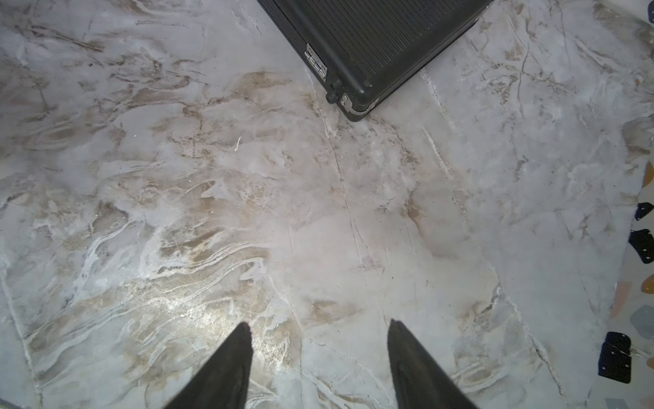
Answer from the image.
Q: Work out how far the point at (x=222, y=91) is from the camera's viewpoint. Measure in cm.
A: About 26.6 cm
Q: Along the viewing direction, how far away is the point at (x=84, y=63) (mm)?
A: About 255 mm
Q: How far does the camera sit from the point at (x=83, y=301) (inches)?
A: About 9.1 in
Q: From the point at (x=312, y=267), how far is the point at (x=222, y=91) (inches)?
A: About 8.4 in
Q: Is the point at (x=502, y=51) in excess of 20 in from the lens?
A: No
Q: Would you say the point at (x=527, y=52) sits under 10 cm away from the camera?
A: No
